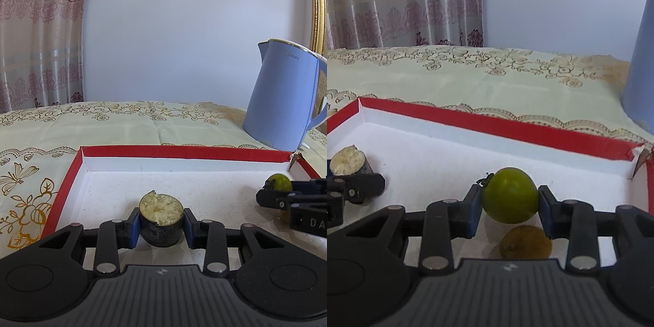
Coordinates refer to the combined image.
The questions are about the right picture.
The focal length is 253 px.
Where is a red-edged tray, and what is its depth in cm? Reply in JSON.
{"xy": [503, 126], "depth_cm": 22.0}
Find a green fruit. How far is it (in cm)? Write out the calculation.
Location: (510, 200)
Opposite edges: (510, 167), (510, 224)
Apparent size = 224 - 167 = 57 px
Actual size ≈ 3.1 cm
Depth = focal length · actual size / apparent size = 253 · 3.1 / 57 = 13.8 cm
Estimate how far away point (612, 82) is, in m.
0.37
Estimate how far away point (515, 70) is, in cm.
40.8
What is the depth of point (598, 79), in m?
0.38
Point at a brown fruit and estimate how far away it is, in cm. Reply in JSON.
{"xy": [526, 243], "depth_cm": 13.2}
